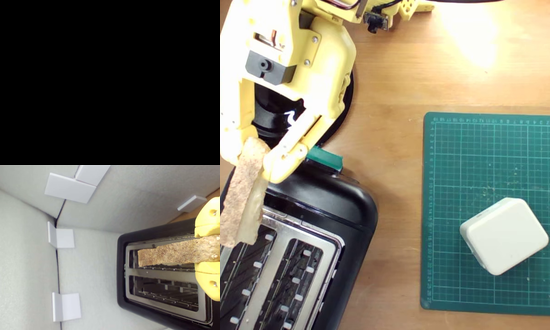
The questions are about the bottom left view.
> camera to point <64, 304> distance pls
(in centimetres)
around 49.0 cm
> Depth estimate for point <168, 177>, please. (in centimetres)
around 47.7 cm
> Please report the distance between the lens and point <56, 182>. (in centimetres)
around 43.3 cm
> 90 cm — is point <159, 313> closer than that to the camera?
yes
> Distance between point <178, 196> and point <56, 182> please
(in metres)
around 0.370 m
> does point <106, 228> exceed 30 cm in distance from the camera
yes
